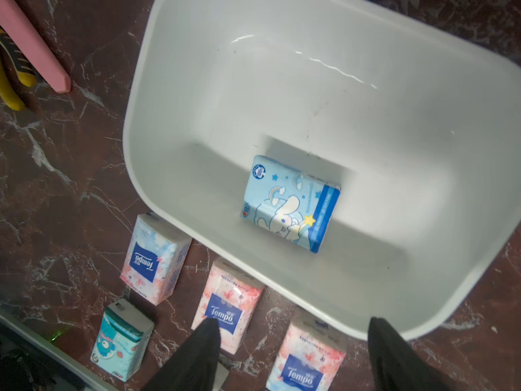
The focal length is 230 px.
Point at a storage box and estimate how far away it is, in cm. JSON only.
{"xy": [219, 88], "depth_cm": 20.9}
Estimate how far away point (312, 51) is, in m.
0.180
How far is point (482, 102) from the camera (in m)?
0.122
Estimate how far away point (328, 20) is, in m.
0.136
